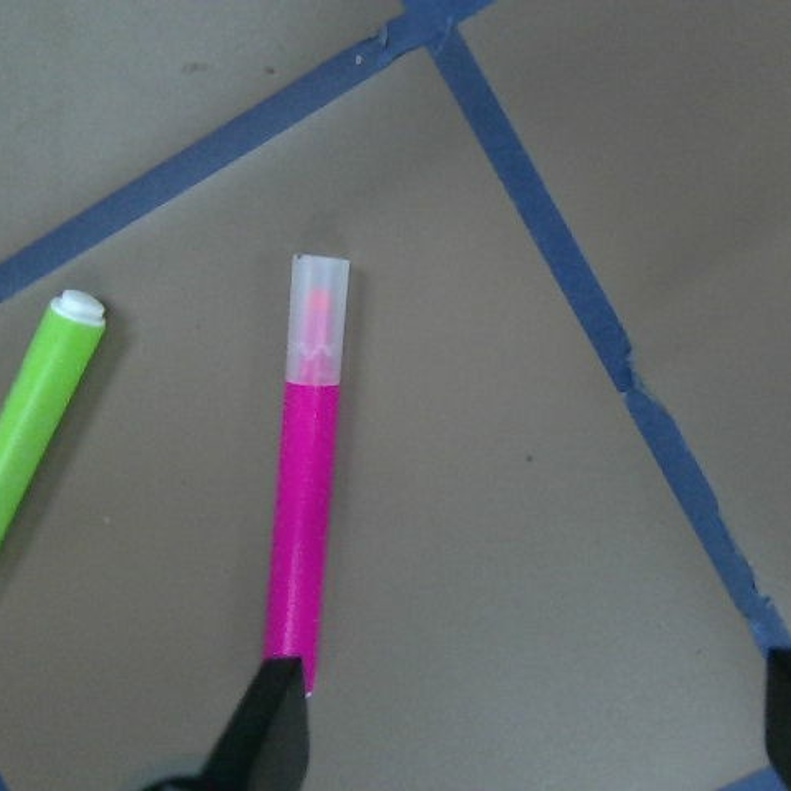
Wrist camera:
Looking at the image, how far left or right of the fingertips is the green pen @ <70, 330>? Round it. My estimate is 12 cm left.
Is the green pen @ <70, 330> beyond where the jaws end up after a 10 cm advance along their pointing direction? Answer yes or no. no
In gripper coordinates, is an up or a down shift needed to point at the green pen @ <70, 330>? Move the gripper up.
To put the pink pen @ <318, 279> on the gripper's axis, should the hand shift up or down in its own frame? It's up.
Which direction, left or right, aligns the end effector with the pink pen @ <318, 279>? Left!
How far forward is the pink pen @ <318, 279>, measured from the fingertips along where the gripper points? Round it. About 6 cm along the axis.
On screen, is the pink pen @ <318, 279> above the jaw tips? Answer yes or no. Yes.
